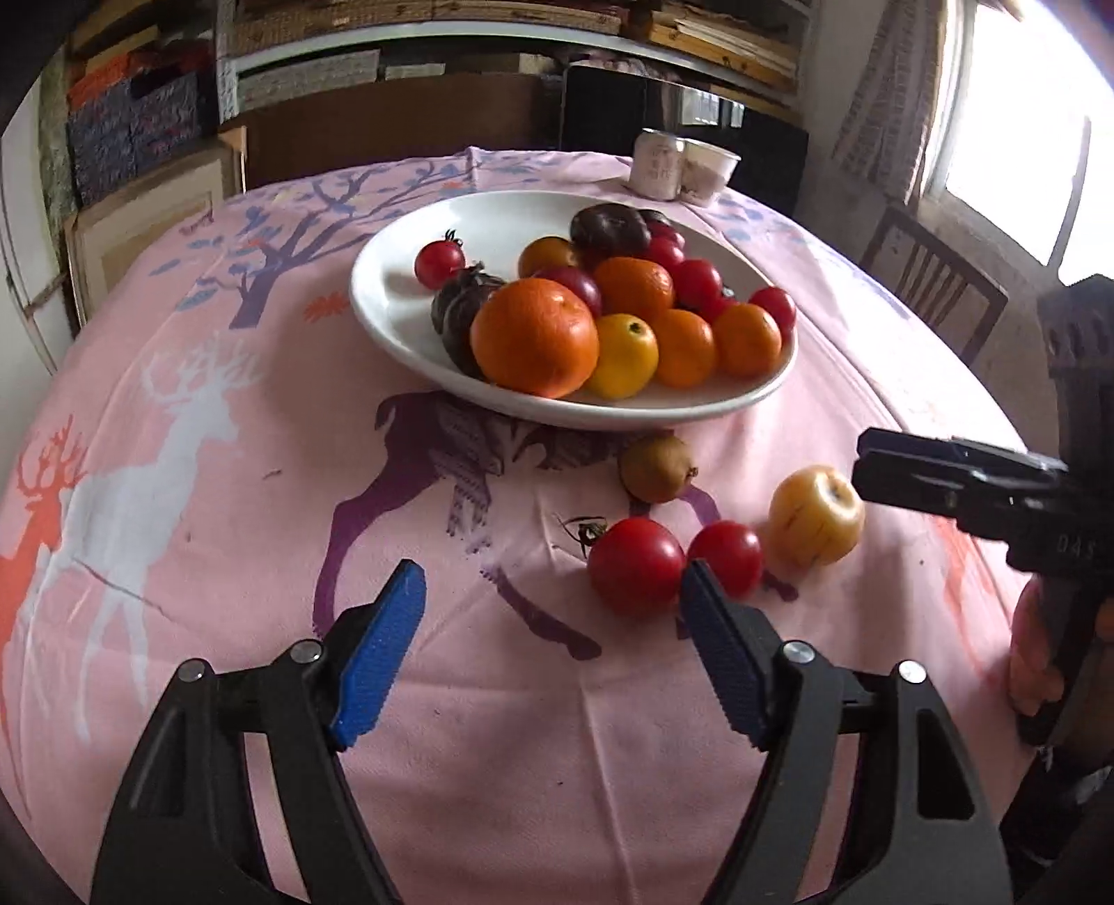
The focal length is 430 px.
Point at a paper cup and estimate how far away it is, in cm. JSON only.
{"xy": [711, 169], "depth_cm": 42.1}
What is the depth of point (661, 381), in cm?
19.3
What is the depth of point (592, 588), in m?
0.14
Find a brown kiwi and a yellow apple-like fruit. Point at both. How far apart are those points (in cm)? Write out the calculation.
Brown kiwi: pixel (656, 468), depth ≈ 15.2 cm
Yellow apple-like fruit: pixel (817, 516), depth ≈ 13.6 cm
Offset in the image plane ≈ 6.3 cm
Depth offset = 15.2 − 13.6 = 1.6 cm
Distance = √(offset in the image plane² + depth offset²) = √(6.3² + 1.6²) = 6.5 cm
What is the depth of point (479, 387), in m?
0.15
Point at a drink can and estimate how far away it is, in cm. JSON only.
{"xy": [656, 164], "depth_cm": 42.1}
